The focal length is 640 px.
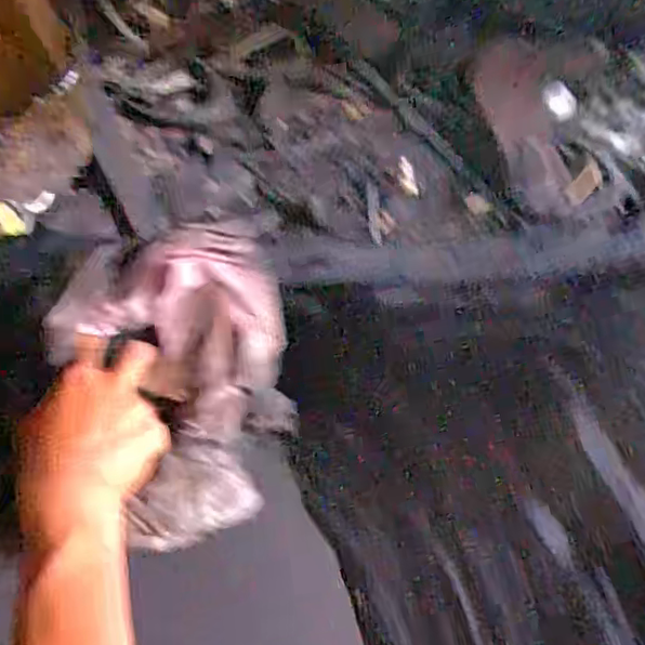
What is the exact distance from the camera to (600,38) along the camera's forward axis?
2.321 feet

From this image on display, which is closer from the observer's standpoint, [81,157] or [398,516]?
[398,516]

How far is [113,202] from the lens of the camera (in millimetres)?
673

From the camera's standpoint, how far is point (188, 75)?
757mm

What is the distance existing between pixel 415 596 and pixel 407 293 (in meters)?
0.256

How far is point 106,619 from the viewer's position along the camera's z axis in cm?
33.5

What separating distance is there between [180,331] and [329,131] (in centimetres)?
31.4

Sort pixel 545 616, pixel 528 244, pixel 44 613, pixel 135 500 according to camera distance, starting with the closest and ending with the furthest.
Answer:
pixel 44 613 < pixel 135 500 < pixel 545 616 < pixel 528 244

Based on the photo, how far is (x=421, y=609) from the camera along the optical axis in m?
0.489

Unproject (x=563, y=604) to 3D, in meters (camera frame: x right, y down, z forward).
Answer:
(0.184, 0.215, 0.492)

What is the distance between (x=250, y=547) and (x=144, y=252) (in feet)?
0.792

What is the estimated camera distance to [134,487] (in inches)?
17.02

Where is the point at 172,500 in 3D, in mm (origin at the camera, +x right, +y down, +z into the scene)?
(-101, 119, 432)

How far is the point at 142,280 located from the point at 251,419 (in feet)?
0.453

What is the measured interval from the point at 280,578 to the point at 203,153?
450 millimetres

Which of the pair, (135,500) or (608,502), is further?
(608,502)

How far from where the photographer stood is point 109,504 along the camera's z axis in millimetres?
370

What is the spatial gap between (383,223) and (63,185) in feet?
1.075

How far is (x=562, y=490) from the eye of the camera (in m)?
0.515

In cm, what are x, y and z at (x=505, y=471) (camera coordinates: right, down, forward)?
(14.7, 12.0, 51.8)

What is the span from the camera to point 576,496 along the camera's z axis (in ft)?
1.684

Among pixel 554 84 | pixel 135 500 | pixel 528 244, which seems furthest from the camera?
pixel 554 84

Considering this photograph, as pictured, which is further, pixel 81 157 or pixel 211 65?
pixel 211 65
